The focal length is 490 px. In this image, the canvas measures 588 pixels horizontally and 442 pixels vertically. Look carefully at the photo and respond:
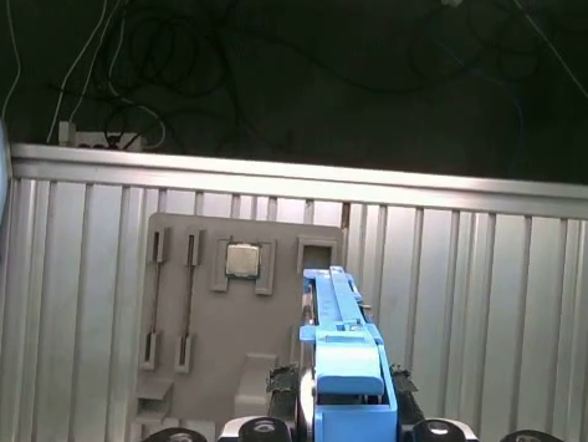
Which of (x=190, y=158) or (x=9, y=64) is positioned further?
(x=9, y=64)

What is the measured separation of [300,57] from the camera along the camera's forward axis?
4.393 ft

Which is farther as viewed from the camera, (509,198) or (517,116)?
(517,116)

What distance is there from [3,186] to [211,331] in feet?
0.854

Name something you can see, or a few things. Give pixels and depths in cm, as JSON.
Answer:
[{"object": "small square chip", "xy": [240, 260], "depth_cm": 51.4}, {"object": "grey fixture tray", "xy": [199, 326], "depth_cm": 52.8}]

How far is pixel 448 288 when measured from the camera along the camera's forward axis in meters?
0.533

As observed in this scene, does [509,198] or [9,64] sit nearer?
[509,198]

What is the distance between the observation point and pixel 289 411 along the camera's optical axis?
0.132 meters

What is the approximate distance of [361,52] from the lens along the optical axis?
1.335m

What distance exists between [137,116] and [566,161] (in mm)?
1203

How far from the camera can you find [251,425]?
0.115 m

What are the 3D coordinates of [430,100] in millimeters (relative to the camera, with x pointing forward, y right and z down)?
(1342, 379, -334)

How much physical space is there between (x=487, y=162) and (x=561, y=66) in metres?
0.338

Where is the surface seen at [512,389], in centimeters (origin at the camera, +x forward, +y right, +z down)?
(53.5, 23.9, 18.3)

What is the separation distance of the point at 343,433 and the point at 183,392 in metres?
0.443

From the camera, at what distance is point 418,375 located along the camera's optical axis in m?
0.536

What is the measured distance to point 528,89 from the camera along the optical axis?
4.386ft

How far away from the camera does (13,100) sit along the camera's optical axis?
53.69 inches
